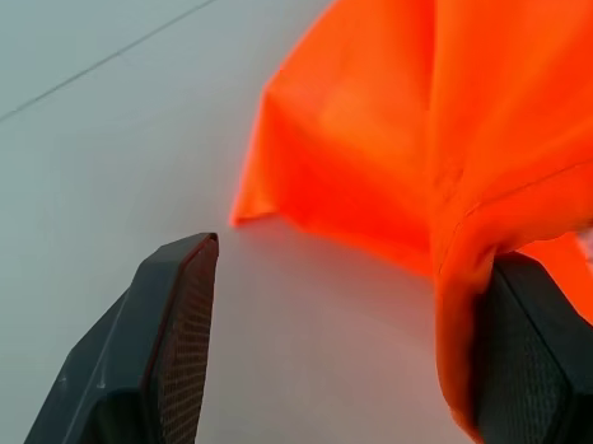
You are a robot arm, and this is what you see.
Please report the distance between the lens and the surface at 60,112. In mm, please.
214 millimeters
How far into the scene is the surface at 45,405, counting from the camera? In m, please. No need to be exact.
0.06 meters
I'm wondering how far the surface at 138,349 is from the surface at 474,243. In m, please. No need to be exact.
0.05 meters
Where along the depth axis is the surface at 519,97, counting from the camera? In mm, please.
99 millimeters
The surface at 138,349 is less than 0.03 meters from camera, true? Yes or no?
no
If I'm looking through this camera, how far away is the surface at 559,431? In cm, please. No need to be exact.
6 centimeters
